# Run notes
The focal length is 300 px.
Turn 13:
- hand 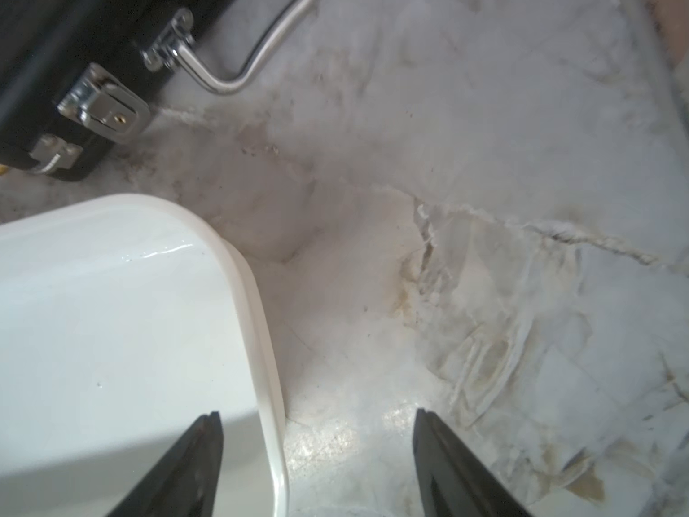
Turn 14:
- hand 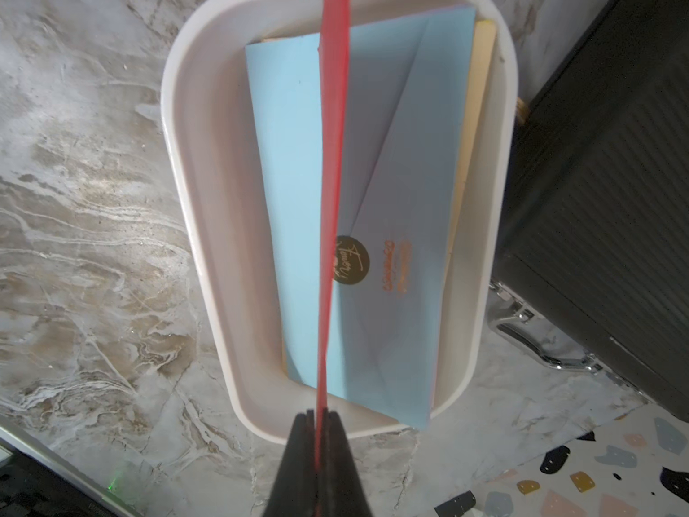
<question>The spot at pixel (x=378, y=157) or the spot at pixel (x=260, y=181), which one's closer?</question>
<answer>The spot at pixel (x=378, y=157), it seems.</answer>
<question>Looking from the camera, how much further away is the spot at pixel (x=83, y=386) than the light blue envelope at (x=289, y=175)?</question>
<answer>The spot at pixel (x=83, y=386) is farther by 0.059 m.</answer>
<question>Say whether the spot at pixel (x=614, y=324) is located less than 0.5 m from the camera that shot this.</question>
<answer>yep</answer>
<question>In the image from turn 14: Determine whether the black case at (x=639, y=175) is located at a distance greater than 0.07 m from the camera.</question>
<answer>yep</answer>
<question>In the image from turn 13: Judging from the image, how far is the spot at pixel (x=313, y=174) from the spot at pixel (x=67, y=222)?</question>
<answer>Straight line: 0.120 m.</answer>
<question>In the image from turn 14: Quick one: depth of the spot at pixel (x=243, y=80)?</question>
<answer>0.175 m from the camera.</answer>
